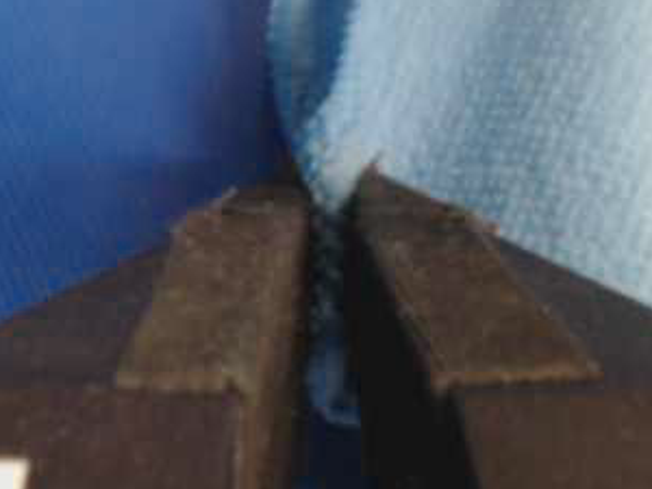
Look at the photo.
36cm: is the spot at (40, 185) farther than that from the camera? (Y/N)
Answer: N.
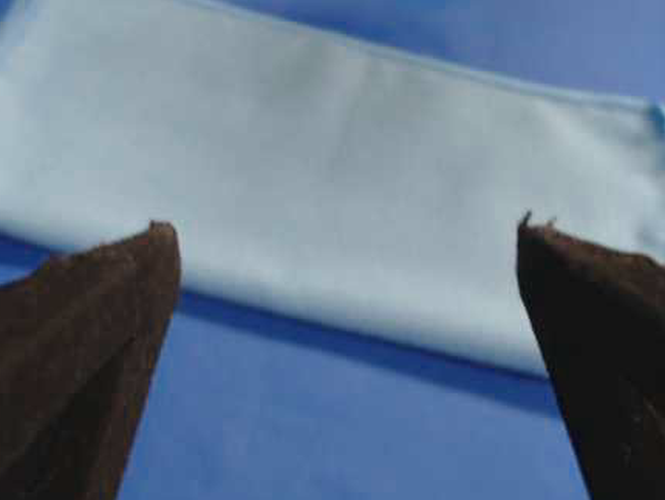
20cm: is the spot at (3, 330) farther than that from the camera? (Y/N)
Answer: N.
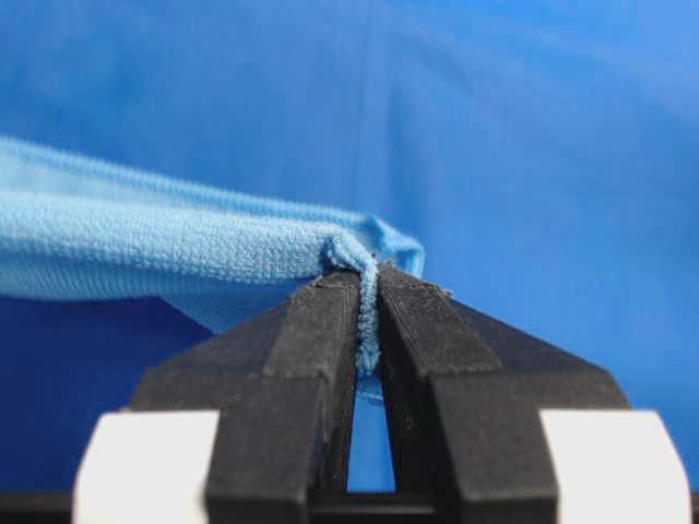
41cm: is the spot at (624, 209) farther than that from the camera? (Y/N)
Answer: N.
